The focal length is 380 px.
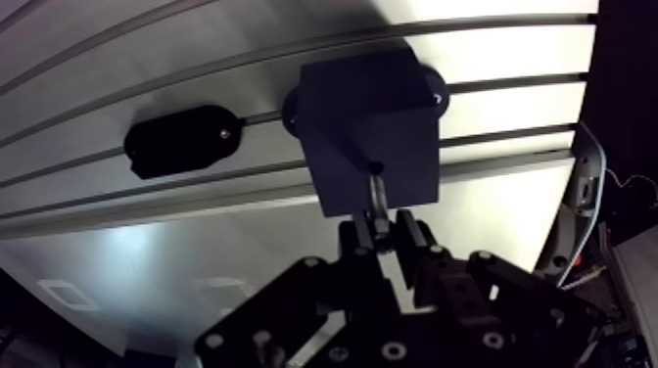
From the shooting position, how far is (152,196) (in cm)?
33.8

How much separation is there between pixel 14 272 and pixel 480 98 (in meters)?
0.690

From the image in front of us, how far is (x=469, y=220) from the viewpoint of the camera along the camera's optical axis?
1.097 ft

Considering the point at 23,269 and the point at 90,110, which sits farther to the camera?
the point at 23,269

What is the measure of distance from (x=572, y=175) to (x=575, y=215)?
0.059 m

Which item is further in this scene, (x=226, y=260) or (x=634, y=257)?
(x=634, y=257)

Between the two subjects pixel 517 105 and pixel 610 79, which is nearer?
pixel 517 105

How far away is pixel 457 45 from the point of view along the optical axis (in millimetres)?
224

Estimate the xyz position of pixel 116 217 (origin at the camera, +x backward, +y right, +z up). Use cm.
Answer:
(-35.4, -20.8, -3.1)

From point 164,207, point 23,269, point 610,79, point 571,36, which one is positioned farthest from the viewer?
point 610,79

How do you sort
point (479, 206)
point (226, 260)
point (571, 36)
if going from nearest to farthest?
point (571, 36) < point (479, 206) < point (226, 260)

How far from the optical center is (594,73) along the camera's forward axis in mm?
1141

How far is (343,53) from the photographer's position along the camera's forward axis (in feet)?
0.764

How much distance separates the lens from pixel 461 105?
25.7cm

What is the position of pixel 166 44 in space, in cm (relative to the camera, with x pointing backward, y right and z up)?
(-22.8, -10.0, 9.7)

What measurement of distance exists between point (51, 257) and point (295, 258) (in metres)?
0.343

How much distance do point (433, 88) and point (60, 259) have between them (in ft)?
1.603

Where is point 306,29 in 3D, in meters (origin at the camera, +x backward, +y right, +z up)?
(-0.222, -0.005, 0.099)

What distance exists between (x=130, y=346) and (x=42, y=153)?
0.513 metres

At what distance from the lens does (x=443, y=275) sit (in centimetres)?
11.4

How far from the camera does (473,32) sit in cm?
21.6

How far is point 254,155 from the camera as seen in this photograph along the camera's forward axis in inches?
11.74

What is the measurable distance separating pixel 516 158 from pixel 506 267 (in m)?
0.204
